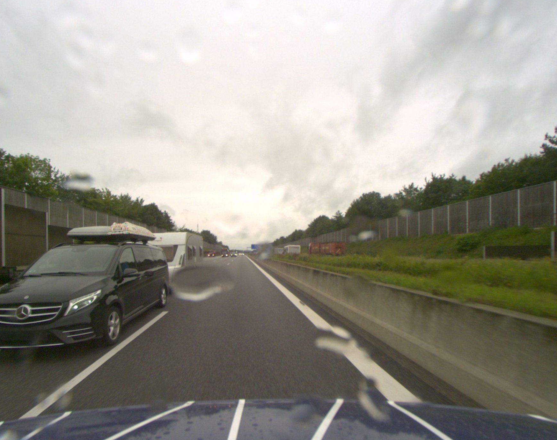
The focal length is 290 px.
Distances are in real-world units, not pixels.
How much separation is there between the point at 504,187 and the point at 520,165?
3065mm

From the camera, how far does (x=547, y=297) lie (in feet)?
14.2

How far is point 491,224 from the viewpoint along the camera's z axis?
135ft

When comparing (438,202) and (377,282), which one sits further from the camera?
(438,202)

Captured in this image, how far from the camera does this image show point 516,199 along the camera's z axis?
40361 millimetres

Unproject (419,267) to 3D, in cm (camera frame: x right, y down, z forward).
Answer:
(365, 132, 814)

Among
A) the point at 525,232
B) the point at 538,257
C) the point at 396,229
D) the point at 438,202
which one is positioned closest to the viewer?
the point at 538,257

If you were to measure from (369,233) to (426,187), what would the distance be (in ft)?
60.6

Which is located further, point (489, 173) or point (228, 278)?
point (489, 173)

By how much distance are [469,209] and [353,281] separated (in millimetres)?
48431

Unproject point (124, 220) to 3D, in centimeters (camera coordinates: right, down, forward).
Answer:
(-3292, 18, 5805)

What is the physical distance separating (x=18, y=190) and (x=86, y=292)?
38075 millimetres

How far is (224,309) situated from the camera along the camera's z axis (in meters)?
8.06

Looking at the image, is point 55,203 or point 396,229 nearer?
point 55,203

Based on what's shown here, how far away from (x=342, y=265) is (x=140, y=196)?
74081 mm

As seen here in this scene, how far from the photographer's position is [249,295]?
10824 mm

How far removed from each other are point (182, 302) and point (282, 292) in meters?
3.92

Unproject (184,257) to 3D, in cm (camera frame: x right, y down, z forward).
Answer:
(-361, 141, 1051)

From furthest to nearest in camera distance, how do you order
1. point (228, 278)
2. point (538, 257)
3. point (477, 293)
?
point (538, 257), point (228, 278), point (477, 293)

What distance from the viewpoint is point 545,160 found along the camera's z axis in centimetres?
4155

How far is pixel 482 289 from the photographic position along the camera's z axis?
17.6ft

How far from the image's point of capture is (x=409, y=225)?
63.1m

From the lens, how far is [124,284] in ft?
16.5
